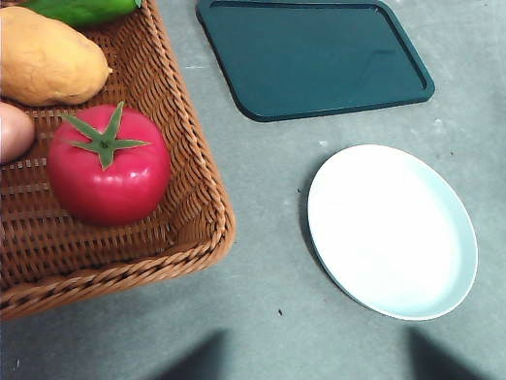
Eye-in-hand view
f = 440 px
Where do I need to move, side to side and up and down, to be pointing at the tomato? No need to be exact.
Left by 13 centimetres, then up by 1 centimetre

How far must the end effector move forward until its tips are level with the tomato? No need to be exact.
17 centimetres

sideways move needed to align with the wicker basket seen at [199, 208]? No need to be exact.
Left by 9 centimetres

